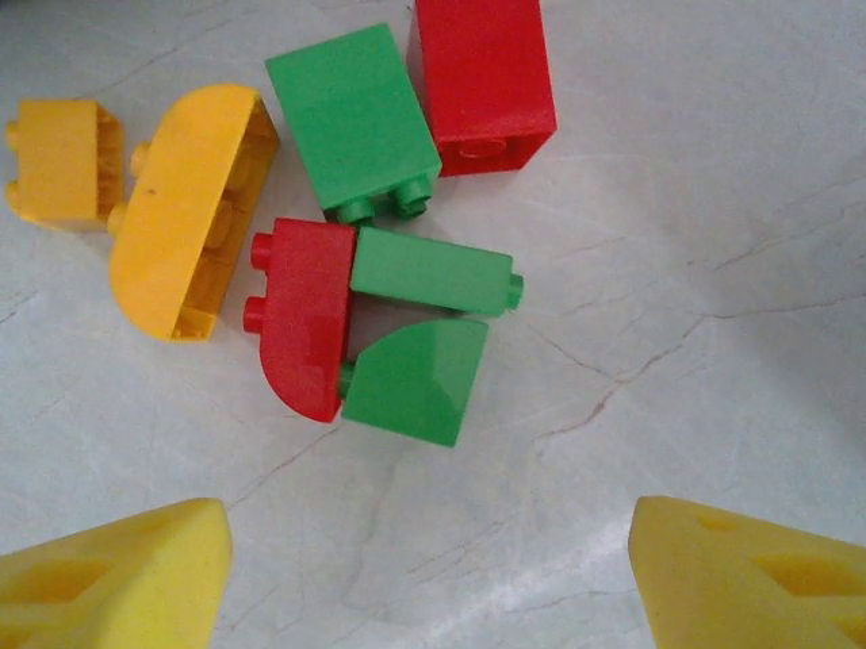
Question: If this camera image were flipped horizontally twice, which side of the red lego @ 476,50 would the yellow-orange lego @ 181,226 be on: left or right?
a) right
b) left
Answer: b

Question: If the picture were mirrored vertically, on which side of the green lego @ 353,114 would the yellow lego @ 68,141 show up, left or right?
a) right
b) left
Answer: b

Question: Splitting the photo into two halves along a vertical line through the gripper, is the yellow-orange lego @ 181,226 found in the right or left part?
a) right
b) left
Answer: b

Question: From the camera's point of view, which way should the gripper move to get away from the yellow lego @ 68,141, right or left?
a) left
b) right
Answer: b

